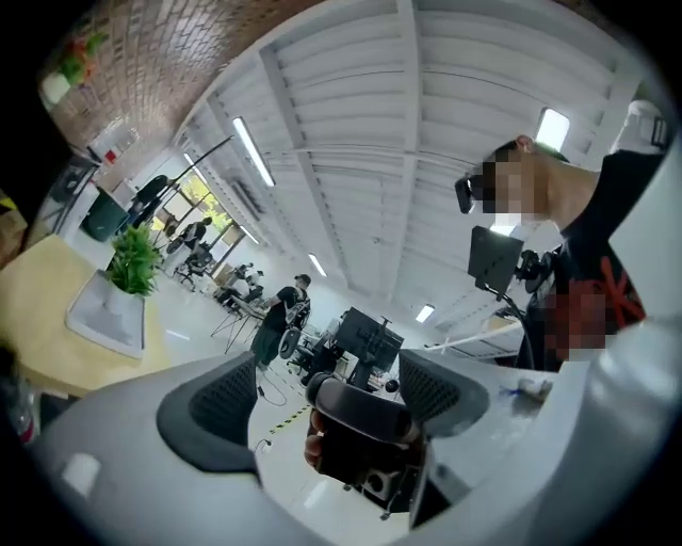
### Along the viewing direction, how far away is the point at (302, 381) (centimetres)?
About 279.0 centimetres.

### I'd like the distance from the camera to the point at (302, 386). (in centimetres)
Estimated at 258.5 centimetres.

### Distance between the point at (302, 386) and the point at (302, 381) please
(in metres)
About 0.213 metres apart.

